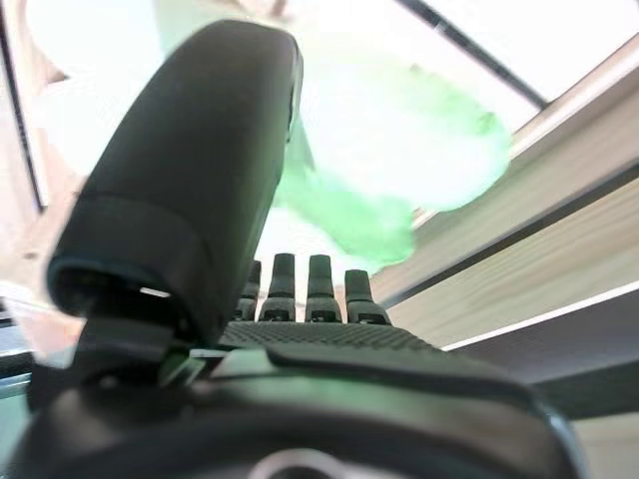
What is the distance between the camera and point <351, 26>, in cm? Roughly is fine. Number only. 20
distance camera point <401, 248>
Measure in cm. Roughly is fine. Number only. 24
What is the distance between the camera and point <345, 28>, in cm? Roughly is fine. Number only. 20
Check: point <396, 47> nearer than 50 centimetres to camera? Yes.
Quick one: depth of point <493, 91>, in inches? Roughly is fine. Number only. 9
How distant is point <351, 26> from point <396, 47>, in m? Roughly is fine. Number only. 0.03
